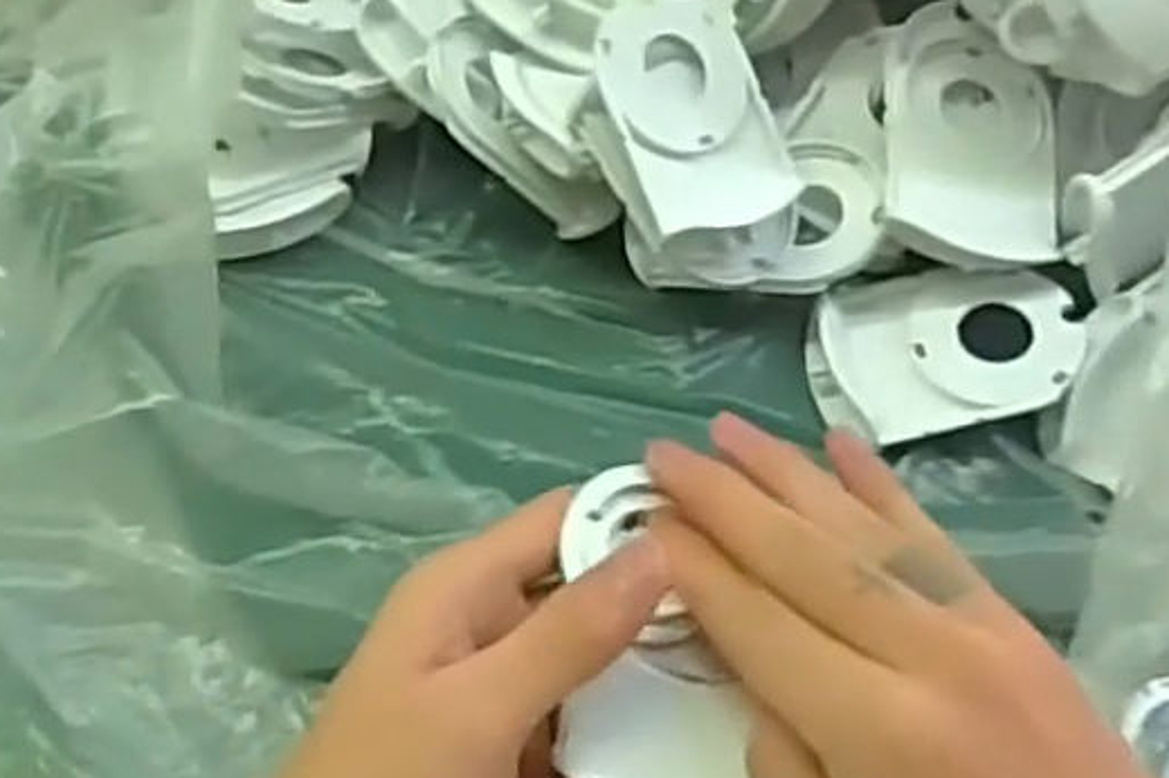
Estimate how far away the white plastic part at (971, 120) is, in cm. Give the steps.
Edge pixels: (953, 6), (953, 266)
Physical size ≈ 8.5 cm
Apparent size = 266 - 6 = 260 px
Focal length ≈ 1320 px
Distance = focal length × physical size / apparent size = 1320 × 8.5 / 260 = 43.2 cm
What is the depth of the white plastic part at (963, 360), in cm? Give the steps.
Edge pixels: (808, 381), (1085, 321)
Physical size ≈ 9.0 cm
Apparent size = √((1085 - 808)² + (381 - 321)²) = 283 px
Distance = focal length × physical size / apparent size = 1320 × 9.0 / 283 = 42.0 cm
